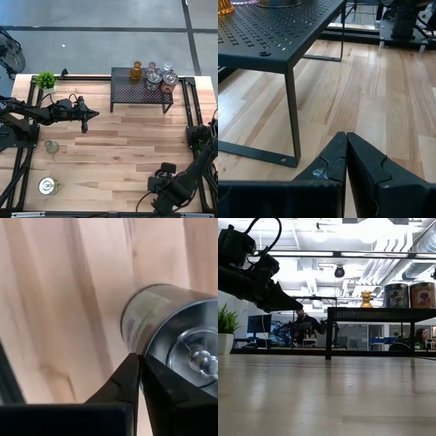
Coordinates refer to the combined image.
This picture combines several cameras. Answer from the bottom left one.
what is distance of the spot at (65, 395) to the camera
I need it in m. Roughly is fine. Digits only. 0.19
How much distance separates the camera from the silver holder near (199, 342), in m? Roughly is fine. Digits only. 0.11
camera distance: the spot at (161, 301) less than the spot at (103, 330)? yes
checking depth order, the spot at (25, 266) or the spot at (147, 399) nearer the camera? spot at (147, 399)
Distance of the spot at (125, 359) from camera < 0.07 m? no
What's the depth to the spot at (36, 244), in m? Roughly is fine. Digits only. 0.16
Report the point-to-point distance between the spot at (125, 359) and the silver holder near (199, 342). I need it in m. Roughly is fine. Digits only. 0.04
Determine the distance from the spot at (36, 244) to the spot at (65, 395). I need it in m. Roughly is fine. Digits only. 0.13
